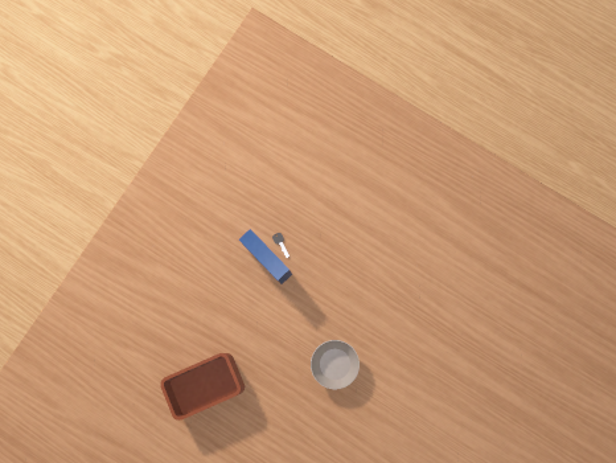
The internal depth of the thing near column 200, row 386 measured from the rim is 39 mm.
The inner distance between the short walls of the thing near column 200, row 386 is 111 mm.
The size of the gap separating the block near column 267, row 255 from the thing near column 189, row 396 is 149 mm.
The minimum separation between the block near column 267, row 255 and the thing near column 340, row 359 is 126 mm.
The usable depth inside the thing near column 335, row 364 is 20 mm.
